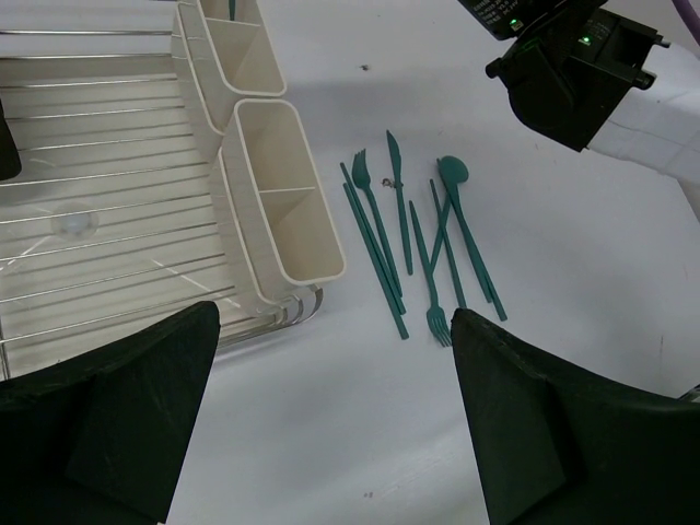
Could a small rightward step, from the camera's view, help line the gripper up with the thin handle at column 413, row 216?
yes
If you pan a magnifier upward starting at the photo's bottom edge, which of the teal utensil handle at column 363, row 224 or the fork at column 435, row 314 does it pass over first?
the fork
